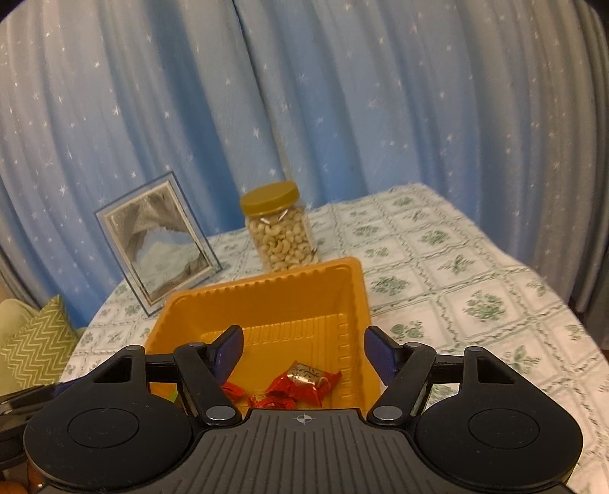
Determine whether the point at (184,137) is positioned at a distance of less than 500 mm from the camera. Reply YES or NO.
NO
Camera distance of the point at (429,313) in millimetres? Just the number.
311
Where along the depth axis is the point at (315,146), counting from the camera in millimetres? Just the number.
687
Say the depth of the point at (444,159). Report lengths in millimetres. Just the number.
702
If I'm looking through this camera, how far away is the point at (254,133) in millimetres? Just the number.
606
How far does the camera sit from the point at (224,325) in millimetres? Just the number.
386
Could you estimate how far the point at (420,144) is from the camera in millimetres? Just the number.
642
